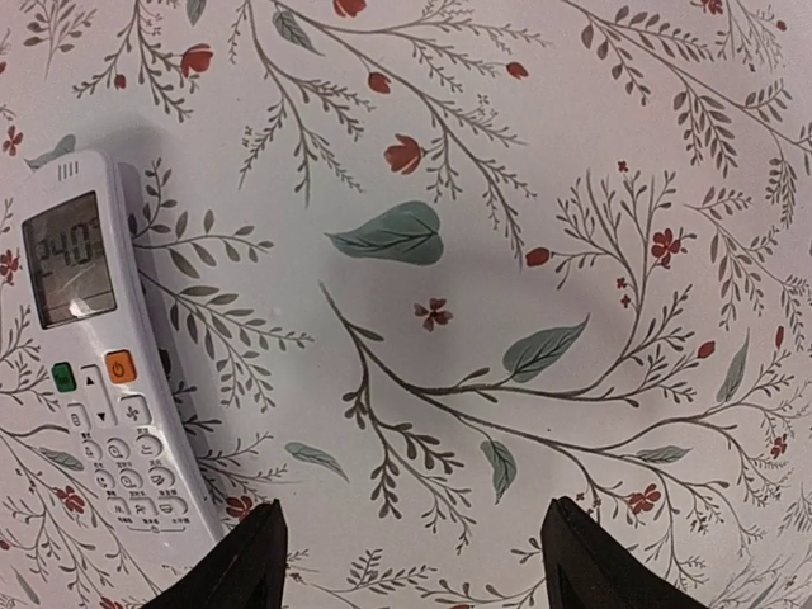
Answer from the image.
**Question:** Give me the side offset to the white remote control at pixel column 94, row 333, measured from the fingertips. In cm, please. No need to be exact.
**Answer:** Measured sideways from the fingers, the position of the white remote control at pixel column 94, row 333 is 10 cm to the left.

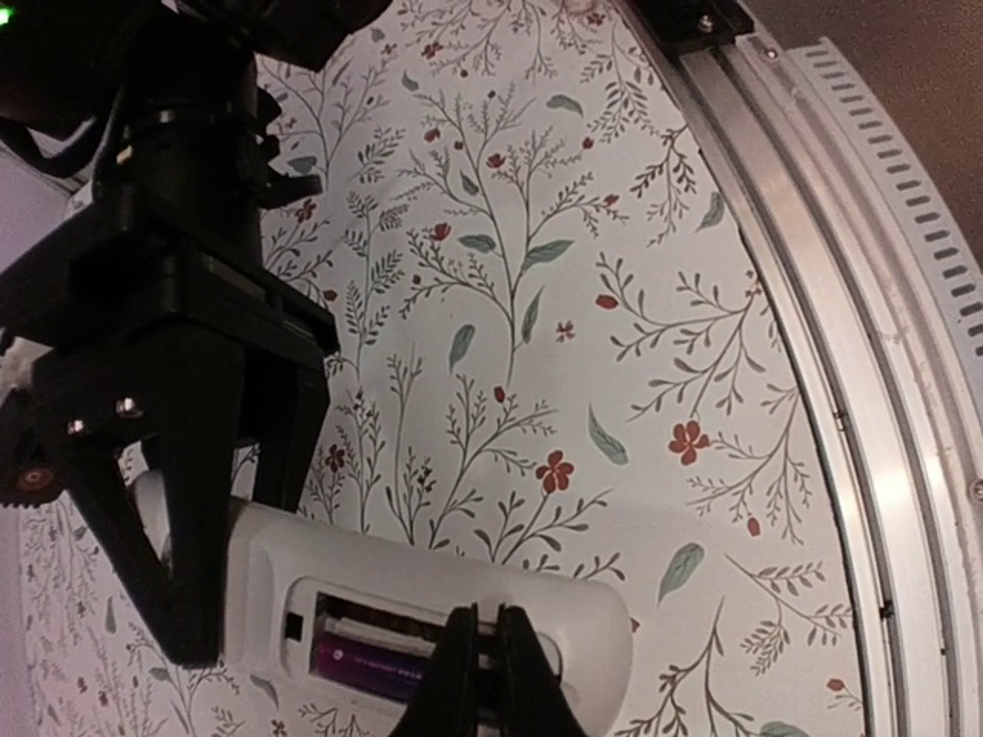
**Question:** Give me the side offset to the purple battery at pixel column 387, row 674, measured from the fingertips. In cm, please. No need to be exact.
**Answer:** Measured sideways from the fingers, the position of the purple battery at pixel column 387, row 674 is 2 cm to the left.

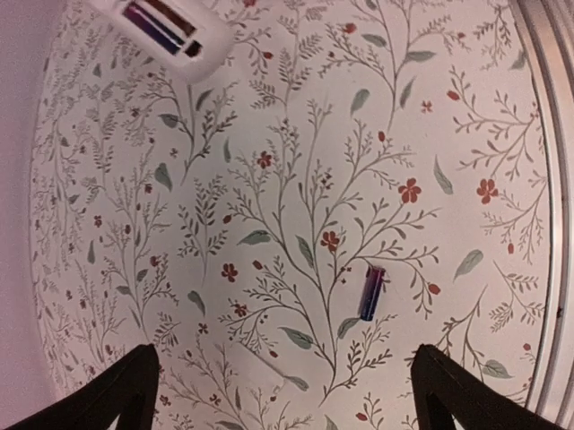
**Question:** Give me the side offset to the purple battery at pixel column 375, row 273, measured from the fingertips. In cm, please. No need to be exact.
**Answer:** Measured sideways from the fingers, the position of the purple battery at pixel column 375, row 273 is 7 cm to the right.

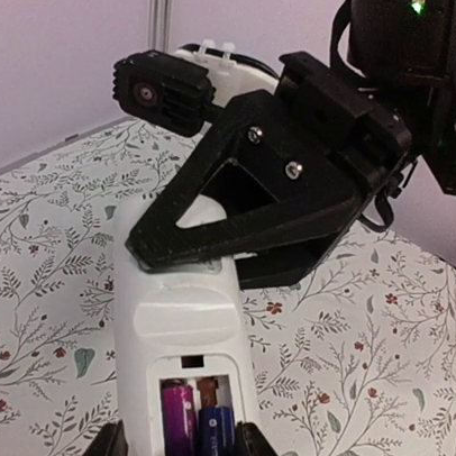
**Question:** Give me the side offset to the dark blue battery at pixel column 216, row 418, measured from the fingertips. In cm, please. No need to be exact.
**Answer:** Measured sideways from the fingers, the position of the dark blue battery at pixel column 216, row 418 is 1 cm to the right.

